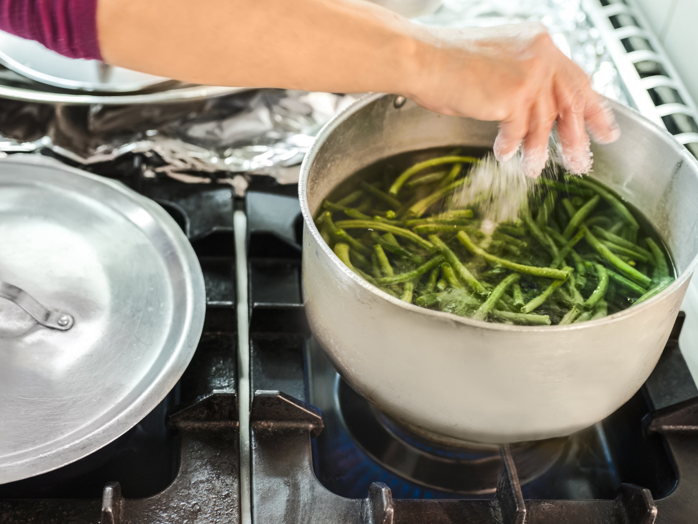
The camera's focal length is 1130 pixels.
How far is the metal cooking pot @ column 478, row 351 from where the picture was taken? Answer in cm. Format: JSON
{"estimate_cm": 77.2}
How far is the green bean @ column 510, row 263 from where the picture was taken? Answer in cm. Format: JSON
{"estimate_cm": 93.8}
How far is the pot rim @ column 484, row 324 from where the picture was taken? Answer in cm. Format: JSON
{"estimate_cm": 75.4}
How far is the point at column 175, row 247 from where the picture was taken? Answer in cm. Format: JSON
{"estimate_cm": 101.6}
